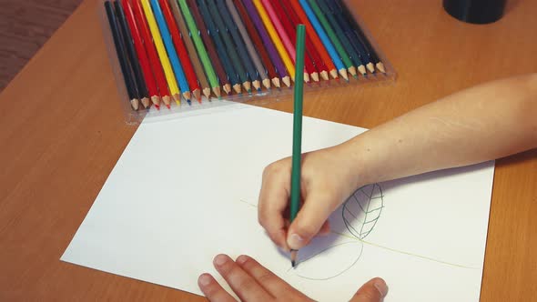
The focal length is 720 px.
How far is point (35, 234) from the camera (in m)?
0.553
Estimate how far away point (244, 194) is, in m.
0.575
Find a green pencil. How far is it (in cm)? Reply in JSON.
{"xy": [297, 130], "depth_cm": 49.9}
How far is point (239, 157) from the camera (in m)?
0.602
